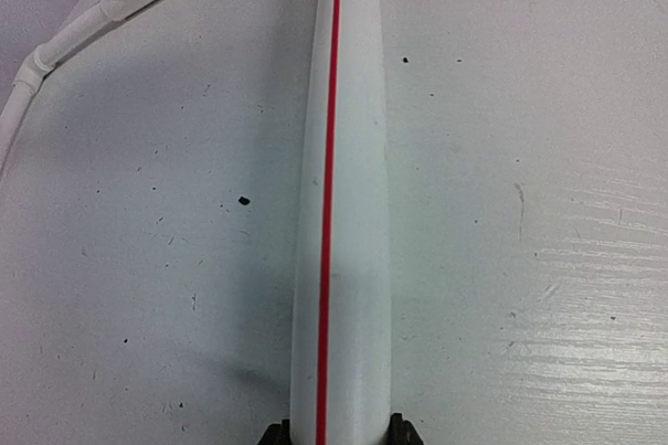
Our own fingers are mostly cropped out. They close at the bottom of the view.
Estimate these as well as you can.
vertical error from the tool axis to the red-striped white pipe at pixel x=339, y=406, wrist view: up 1.8cm
